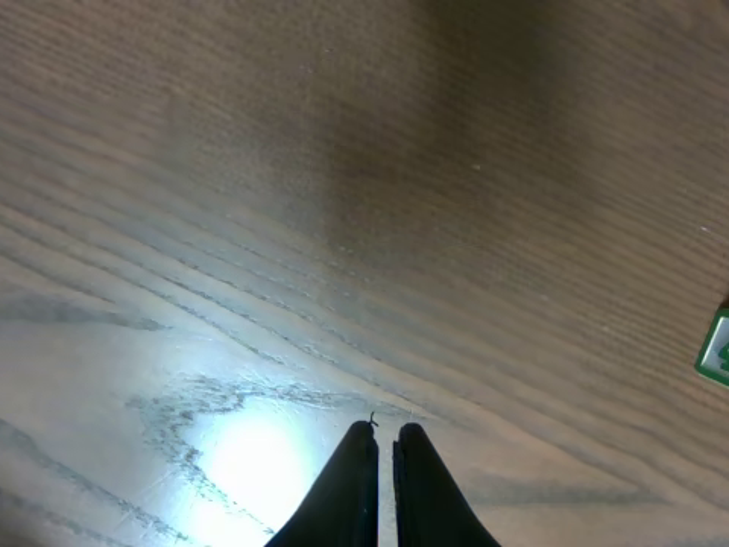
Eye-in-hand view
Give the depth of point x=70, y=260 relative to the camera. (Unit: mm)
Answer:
177
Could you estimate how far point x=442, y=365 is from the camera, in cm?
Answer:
19.3
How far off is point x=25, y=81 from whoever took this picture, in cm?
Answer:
16.9
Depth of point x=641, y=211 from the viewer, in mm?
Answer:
193
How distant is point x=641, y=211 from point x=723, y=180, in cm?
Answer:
3.8
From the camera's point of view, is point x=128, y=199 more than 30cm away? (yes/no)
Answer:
no
